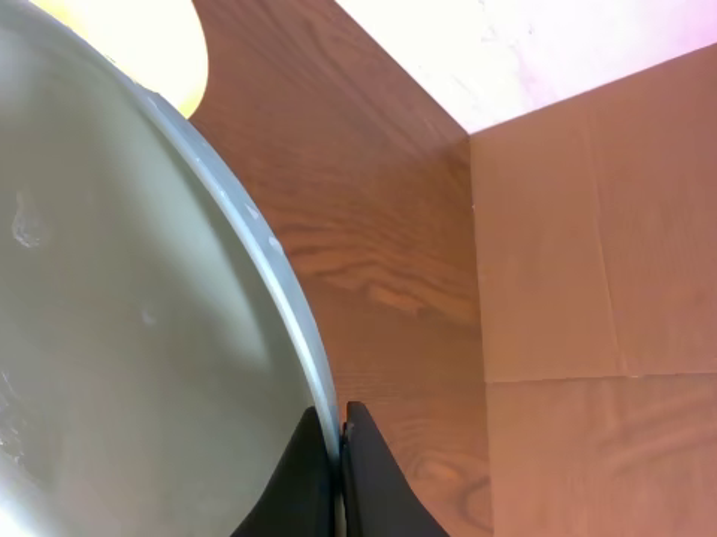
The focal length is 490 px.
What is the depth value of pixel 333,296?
473 millimetres
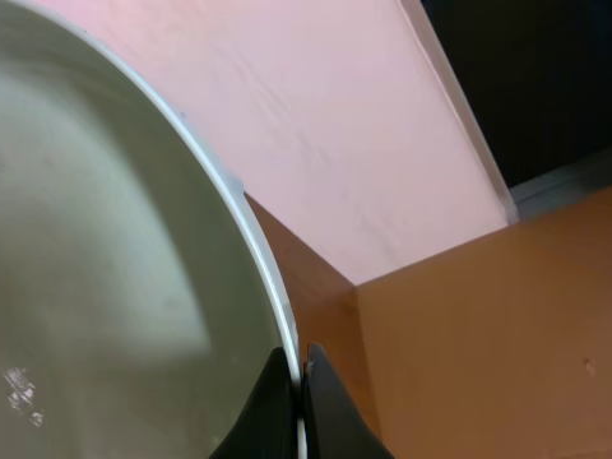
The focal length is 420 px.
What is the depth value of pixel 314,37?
544 millimetres
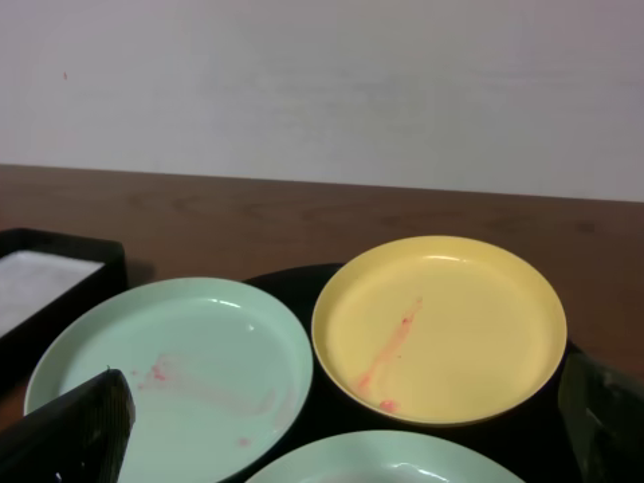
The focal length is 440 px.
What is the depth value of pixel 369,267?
381 millimetres
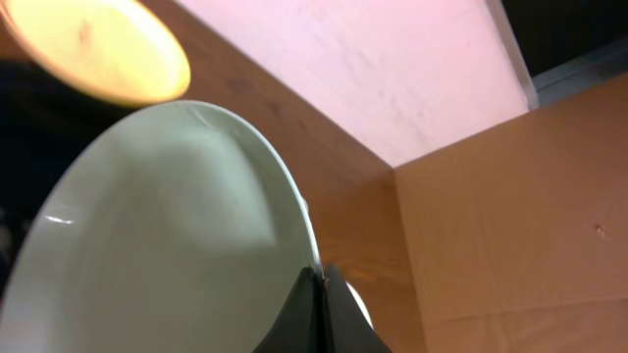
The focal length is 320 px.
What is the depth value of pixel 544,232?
633 millimetres
